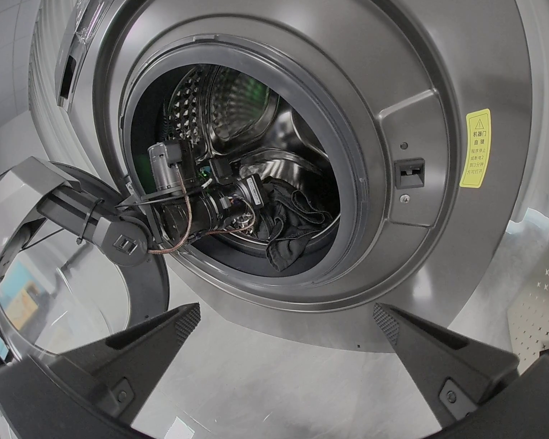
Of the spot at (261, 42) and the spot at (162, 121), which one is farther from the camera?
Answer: The spot at (162, 121).
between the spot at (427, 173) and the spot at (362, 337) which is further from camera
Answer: The spot at (362, 337).
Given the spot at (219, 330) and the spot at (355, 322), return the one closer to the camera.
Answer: The spot at (355, 322).
